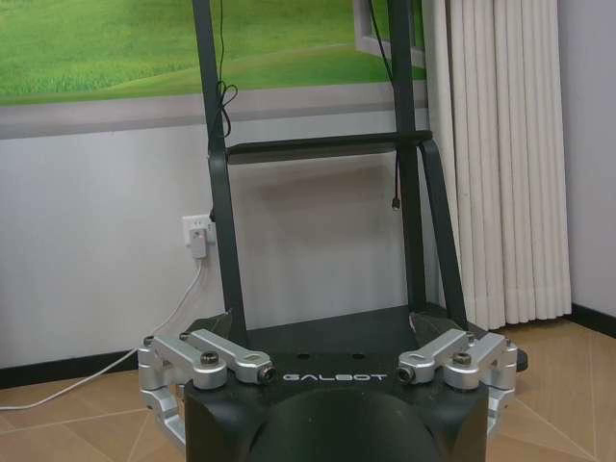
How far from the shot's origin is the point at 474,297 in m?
1.077

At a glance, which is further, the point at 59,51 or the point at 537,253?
the point at 537,253

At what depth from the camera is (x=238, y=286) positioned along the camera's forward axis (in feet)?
2.718

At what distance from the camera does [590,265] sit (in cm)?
108.0

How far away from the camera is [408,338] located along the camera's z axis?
0.943 m

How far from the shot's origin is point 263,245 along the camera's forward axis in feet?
3.725

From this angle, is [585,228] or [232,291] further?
[585,228]

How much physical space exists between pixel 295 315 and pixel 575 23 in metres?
1.146

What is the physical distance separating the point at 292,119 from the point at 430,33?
44.8 centimetres

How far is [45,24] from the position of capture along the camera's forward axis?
3.240 ft

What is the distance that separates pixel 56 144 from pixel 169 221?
36.4 centimetres

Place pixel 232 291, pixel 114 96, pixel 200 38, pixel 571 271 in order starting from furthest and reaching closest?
pixel 571 271, pixel 114 96, pixel 200 38, pixel 232 291

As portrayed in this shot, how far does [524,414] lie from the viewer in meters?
0.746

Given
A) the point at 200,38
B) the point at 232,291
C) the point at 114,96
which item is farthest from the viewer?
the point at 114,96

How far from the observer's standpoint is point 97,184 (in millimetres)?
1050

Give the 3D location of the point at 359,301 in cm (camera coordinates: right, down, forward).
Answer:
(17.9, 21.6, 119.9)

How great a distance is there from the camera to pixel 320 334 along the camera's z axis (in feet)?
3.380

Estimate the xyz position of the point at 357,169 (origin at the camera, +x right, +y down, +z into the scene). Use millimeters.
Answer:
(166, -196, 1155)

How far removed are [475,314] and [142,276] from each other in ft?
3.187

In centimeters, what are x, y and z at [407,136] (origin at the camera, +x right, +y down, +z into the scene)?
(23.9, -22.4, 86.2)

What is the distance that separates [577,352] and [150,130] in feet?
4.250

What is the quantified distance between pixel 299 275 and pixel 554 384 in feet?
2.276
